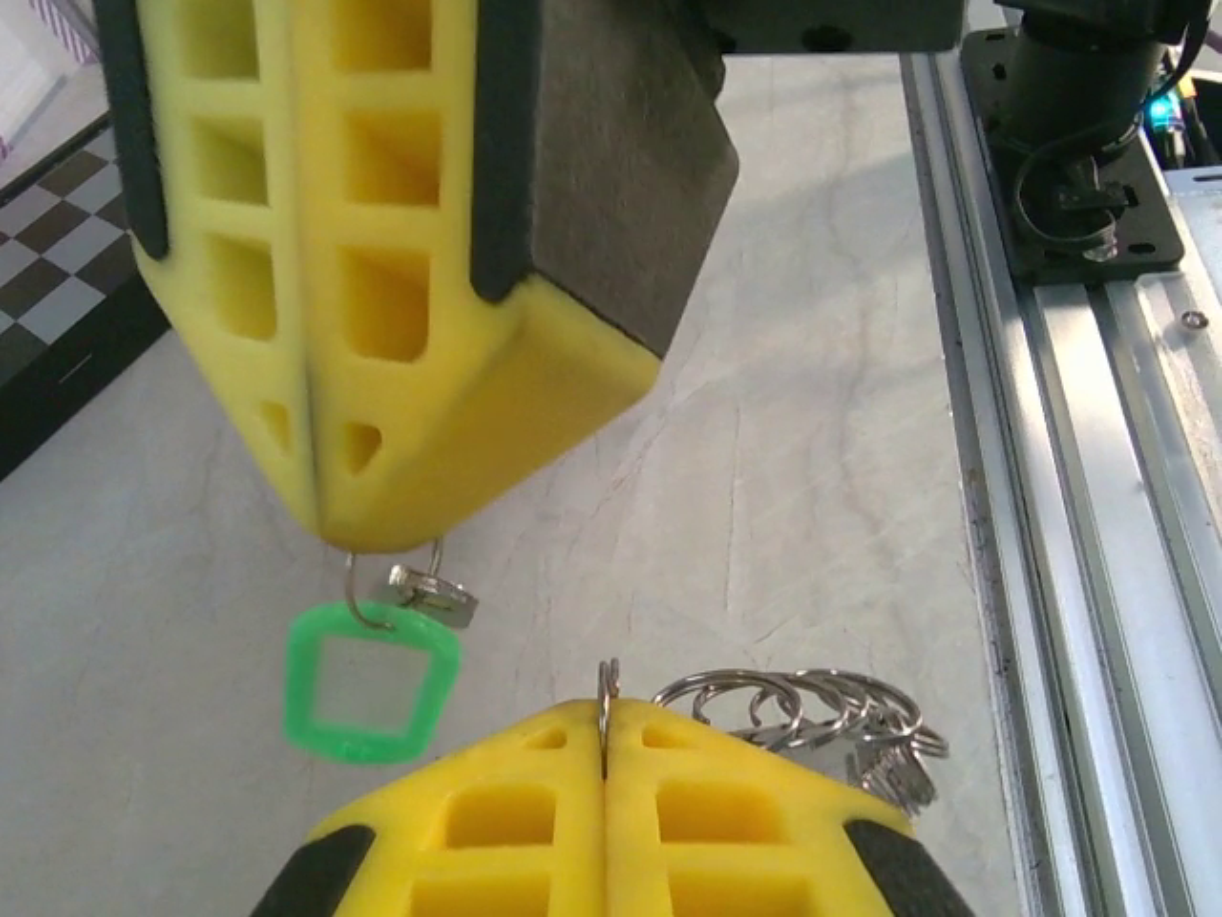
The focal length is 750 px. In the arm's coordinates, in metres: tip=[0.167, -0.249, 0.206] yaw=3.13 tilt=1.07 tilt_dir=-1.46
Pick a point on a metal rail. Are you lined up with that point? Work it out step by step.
Metal rail: at (1089, 478)
Going straight down, the gripper lands at: (726, 884)
Gap right in the picture ≈ 0.156 m
Gap up in the picture ≈ 0.136 m
Picture right, in the arm's axes = (cos(yaw), sin(yaw)) = (cos(3.13), sin(3.13)) = (-1.000, 0.012)
Picture up, in the arm's axes = (-sin(yaw), cos(yaw)) = (-0.012, -1.000)
Move = gap right × picture right + gap up × picture up = 0.156 × (-1.000, 0.012) + 0.136 × (-0.012, -1.000) = (-0.158, -0.134) m
Goal = tip + move = (0.167, -0.249) + (-0.158, -0.134) = (0.009, -0.383) m
Length of the move = √((-0.158)² + (-0.134)²) = 0.207 m
Lined up (within 0.02 m)? 0.207 ≥ 0.02, so no
